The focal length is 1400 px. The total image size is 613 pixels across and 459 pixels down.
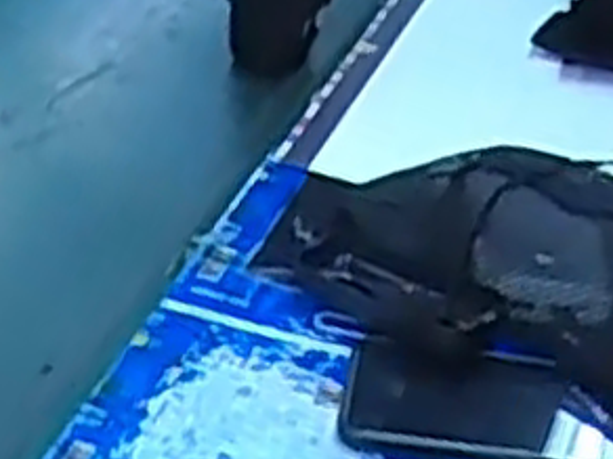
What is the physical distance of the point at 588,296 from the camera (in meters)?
0.72

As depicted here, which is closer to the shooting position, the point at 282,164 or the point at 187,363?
the point at 187,363

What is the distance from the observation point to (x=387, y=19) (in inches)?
41.39

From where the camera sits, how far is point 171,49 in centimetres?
100.7

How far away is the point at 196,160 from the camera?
92.8 centimetres

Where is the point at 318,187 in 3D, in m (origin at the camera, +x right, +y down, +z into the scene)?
(0.007, -0.025, 0.837)

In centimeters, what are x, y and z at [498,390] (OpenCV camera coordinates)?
(9.2, 7.7, 68.5)

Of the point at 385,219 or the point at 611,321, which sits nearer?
the point at 611,321

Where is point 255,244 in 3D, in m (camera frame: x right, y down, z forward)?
(-0.029, 0.008, 0.796)

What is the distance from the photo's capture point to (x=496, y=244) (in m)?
0.74

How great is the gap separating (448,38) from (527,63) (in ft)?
0.21

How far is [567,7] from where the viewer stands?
1014 mm

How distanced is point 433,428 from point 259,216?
217 mm

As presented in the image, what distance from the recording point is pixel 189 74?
37.91 inches

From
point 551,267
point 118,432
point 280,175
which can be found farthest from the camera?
point 280,175

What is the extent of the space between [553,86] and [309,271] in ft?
1.08

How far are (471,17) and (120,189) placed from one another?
0.30 m

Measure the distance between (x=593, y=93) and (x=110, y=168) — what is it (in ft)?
1.13

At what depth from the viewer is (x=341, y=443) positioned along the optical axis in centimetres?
65.8

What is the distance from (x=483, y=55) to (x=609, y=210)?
0.30 meters

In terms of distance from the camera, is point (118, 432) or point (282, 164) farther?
point (282, 164)

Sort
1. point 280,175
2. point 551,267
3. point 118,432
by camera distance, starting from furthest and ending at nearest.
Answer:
1. point 280,175
2. point 551,267
3. point 118,432

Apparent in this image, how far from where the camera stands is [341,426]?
663mm
